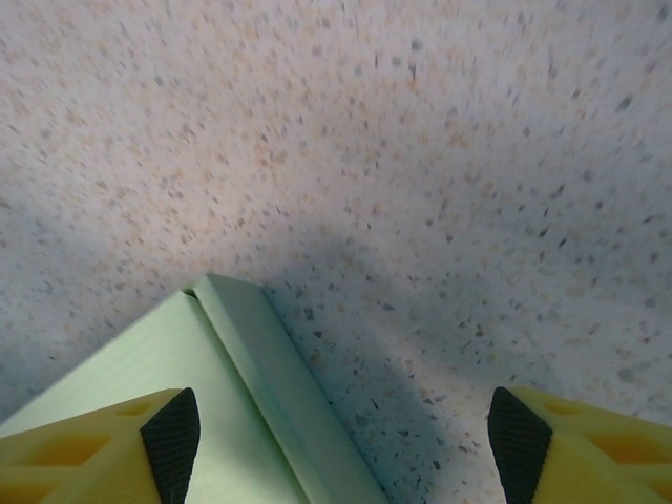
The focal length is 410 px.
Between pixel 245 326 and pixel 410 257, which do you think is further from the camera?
pixel 410 257

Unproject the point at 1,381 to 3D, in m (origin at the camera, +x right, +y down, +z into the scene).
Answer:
(-0.148, 0.055, 0.179)

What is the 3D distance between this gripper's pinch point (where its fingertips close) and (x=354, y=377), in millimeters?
49

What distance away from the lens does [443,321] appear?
0.136m

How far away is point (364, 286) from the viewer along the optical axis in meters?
0.144

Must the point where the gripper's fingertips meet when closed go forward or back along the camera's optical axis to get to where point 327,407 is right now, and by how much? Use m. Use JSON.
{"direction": "forward", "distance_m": 0.045}

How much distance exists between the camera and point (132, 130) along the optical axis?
0.583 ft

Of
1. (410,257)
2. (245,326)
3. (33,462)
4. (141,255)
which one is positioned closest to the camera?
(33,462)

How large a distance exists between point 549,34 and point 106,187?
0.600 feet

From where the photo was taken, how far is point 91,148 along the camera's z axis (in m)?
0.182

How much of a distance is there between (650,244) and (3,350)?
0.834 feet

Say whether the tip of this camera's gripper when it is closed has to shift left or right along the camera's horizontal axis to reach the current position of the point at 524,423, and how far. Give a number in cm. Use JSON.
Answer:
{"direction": "right", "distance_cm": 3.4}

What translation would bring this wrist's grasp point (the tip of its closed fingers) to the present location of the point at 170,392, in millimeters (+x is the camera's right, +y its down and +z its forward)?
(-36, -6, -7)

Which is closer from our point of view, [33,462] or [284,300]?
[33,462]

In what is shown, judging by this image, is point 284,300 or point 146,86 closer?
point 284,300

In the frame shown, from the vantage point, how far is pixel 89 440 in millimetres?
70

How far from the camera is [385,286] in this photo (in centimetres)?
14.2

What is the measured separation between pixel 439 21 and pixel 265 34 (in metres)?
0.069

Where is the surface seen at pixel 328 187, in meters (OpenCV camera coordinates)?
(-0.003, -0.025, 0.152)

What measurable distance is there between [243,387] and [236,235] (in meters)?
0.067

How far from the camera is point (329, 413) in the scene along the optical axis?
0.137 m

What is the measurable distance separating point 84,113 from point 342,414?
173 millimetres

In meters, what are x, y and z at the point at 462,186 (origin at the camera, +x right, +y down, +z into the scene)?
(0.043, -0.024, 0.140)

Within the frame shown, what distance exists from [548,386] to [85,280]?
0.182 m

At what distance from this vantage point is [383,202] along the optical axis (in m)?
0.146

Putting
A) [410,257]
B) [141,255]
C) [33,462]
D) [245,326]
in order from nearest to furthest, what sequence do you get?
[33,462], [245,326], [410,257], [141,255]

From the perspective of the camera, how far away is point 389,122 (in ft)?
0.490
